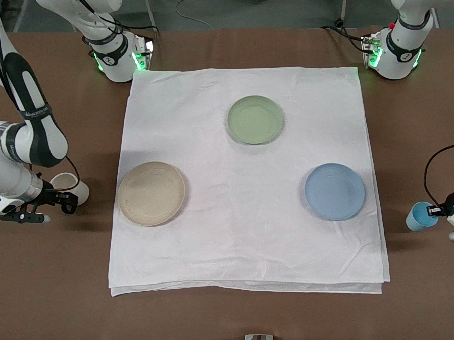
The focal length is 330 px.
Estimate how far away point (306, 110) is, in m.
1.23
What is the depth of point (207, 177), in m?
1.14
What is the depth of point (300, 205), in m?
1.10
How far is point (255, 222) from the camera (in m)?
1.09
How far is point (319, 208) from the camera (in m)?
1.08
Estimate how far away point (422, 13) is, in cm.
99.9
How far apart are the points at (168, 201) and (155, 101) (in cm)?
40.1
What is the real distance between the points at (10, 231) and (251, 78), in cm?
98.0
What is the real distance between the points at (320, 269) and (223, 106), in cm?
66.8
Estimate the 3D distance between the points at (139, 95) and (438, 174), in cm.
111.1
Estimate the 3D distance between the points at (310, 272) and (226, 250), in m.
0.27
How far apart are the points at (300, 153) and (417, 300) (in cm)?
58.5
